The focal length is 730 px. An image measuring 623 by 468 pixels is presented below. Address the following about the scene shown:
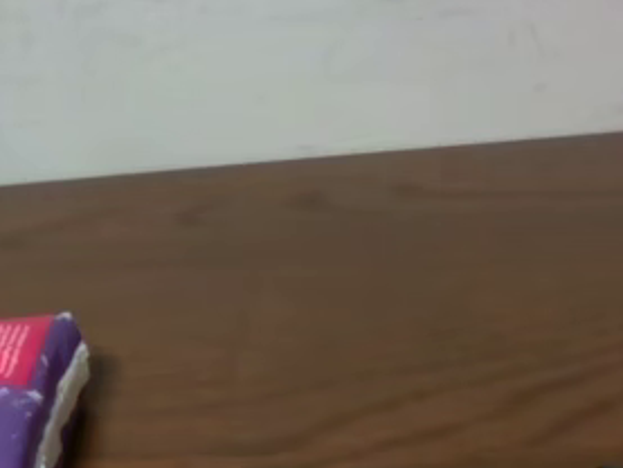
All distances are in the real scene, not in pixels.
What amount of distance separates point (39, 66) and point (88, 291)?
21.3 centimetres

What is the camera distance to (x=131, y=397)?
357 mm

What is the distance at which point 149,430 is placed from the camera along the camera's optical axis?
336mm

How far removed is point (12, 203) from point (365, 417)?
35.6 cm

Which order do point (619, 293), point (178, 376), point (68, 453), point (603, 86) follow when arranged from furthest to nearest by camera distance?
1. point (603, 86)
2. point (619, 293)
3. point (178, 376)
4. point (68, 453)

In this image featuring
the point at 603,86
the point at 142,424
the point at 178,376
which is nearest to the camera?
the point at 142,424

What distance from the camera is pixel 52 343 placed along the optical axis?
307 millimetres

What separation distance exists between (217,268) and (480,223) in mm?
182

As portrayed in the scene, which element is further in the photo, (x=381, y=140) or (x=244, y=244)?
(x=381, y=140)

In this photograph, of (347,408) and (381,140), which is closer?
(347,408)

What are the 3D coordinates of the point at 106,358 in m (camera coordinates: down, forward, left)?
(0.068, 0.385, 0.112)

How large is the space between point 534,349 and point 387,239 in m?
0.135

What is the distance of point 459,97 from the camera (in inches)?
24.68

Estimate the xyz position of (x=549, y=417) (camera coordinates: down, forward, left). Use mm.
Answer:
(85, 349, -107)

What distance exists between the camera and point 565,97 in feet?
2.110

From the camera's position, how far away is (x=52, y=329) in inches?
12.36

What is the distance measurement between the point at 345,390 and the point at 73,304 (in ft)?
0.583

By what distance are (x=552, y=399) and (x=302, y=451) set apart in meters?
0.123

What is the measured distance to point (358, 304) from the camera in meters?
0.430

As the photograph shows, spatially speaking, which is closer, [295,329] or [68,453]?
[68,453]

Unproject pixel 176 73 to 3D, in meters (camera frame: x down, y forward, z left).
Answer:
(-0.127, 0.577, 0.108)

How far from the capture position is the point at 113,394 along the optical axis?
35.8 cm

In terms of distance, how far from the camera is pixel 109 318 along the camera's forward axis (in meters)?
0.417
